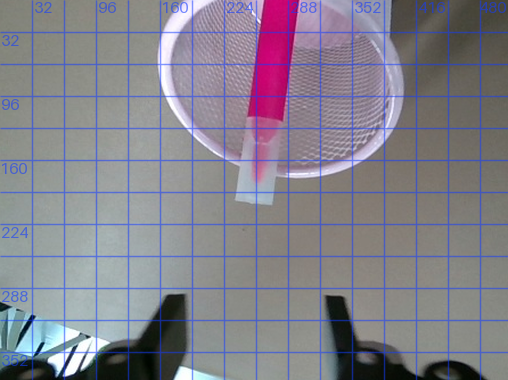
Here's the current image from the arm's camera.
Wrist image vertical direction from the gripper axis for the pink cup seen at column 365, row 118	up
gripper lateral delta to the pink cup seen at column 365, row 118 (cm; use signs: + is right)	+4
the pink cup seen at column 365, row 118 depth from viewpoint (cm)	18
